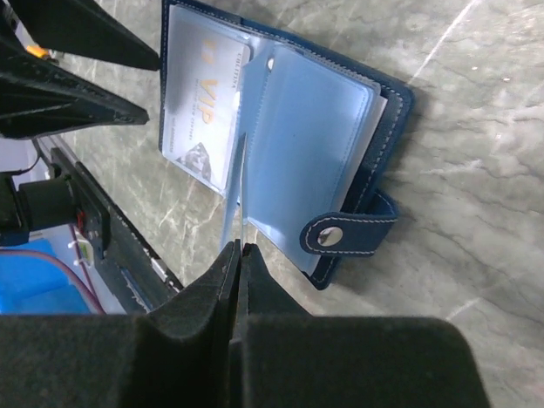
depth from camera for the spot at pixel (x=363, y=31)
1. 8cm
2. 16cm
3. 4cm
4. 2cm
2.
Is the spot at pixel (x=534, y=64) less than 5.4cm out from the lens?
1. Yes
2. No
2.
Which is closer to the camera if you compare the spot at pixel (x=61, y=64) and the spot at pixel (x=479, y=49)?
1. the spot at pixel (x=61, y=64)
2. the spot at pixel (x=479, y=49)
2.
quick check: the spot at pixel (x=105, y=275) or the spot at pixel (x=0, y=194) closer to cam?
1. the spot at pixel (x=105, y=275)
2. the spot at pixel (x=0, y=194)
2.
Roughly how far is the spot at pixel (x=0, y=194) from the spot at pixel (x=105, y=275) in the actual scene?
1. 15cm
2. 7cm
1.
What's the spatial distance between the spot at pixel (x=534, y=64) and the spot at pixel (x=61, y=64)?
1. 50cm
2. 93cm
1.
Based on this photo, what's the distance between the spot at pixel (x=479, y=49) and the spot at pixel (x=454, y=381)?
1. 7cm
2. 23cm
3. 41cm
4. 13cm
4.
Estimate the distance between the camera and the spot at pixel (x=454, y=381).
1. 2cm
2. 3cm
2.
